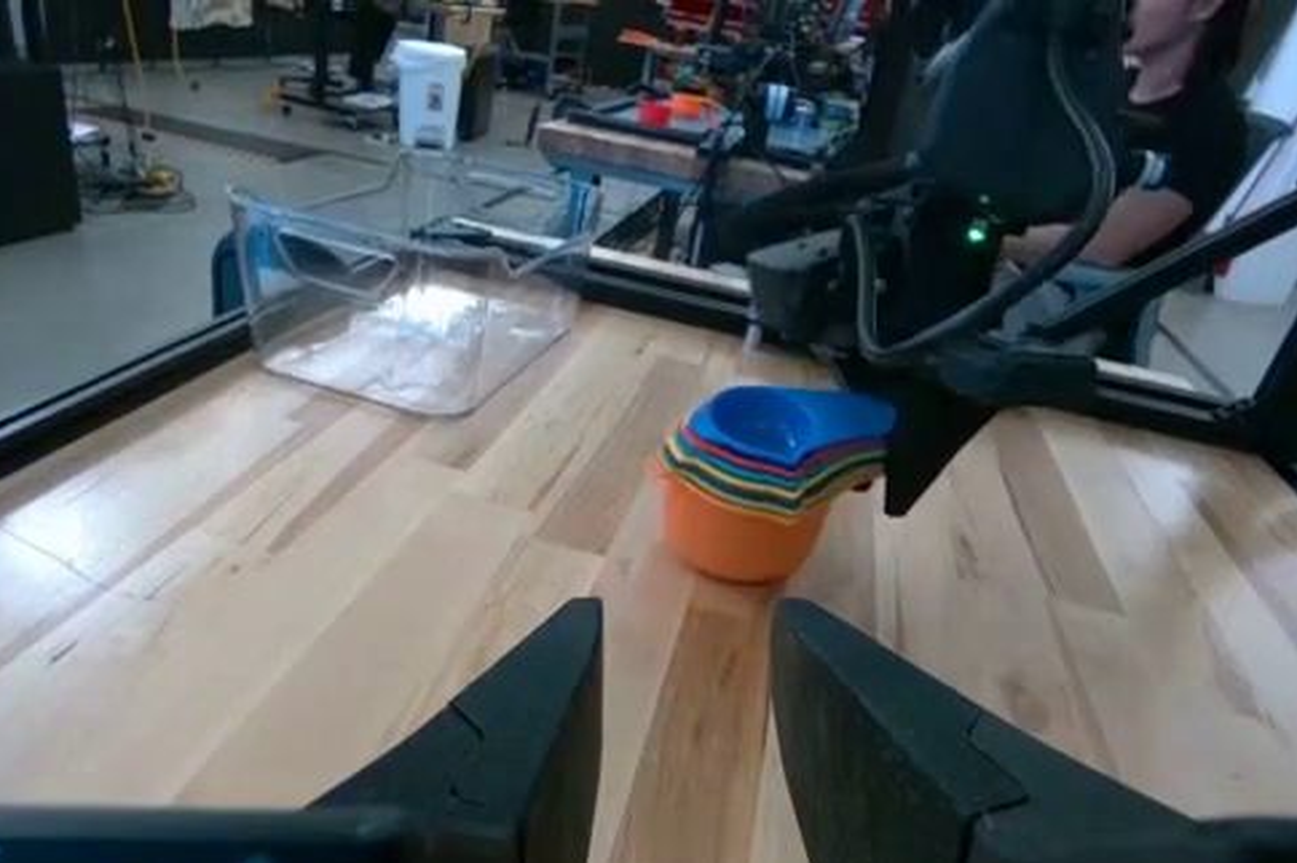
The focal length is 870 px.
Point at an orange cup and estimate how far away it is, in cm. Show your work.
Location: (740, 548)
Edges: (666, 522), (814, 547)
Apparent span = sqrt((814 - 666)**2 + (547 - 522)**2) = 150 px
True span ~ 7.2 cm
Distance from the camera = focal length * true span / apparent span = 870 * 7.2 / 150 = 41.8 cm
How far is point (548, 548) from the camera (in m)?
0.424
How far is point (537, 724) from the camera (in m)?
0.071
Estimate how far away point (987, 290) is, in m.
0.363
